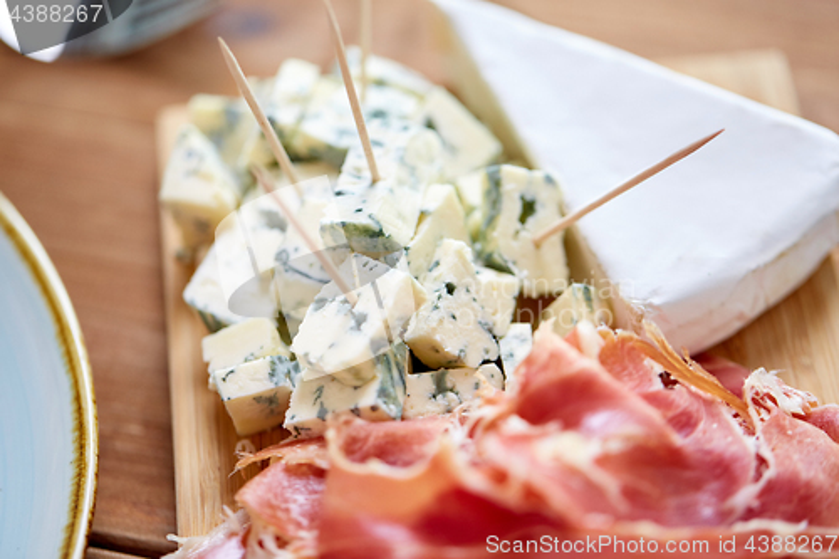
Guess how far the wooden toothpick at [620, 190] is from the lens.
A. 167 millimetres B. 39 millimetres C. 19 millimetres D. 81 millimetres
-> A. 167 millimetres
